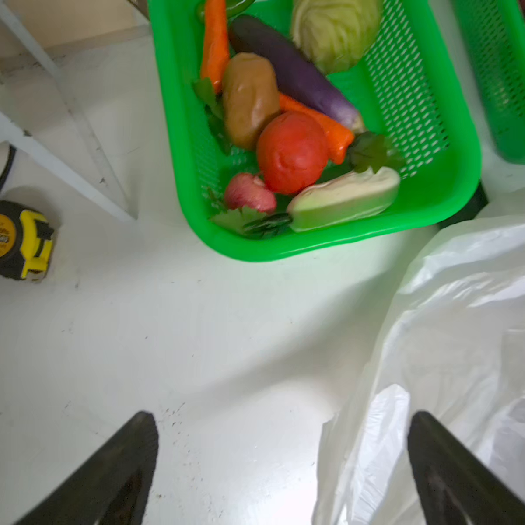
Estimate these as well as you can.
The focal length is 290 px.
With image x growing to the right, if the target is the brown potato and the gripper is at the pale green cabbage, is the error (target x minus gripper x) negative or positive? negative
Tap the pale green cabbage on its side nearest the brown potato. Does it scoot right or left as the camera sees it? right
